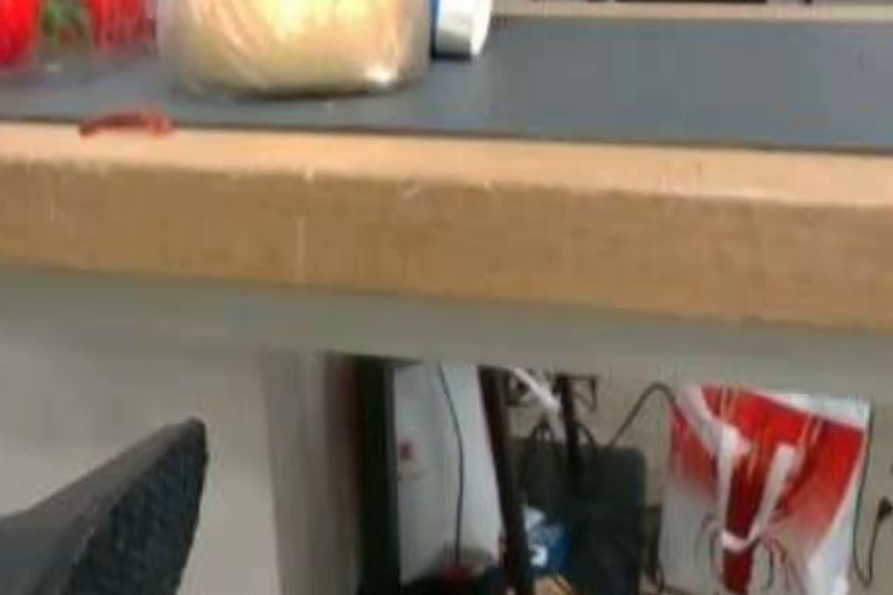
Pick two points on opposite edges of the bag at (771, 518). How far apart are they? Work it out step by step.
Real size ≈ 27.9 cm
Endpoints: (663, 508), (852, 526)
Size in the image = sqrt((852 - 663)^2 + (526 - 508)^2) = 190 px
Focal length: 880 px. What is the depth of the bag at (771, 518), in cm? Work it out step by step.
Depth = focal length * real size / size in the image = 880 * 27.9 / 190 = 129.2 cm
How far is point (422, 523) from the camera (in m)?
1.201
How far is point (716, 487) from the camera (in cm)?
133.1
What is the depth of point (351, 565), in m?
1.259
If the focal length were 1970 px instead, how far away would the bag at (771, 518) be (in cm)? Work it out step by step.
Depth = focal length * real size / size in the image = 1970 * 27.9 / 190 = 289.3 cm
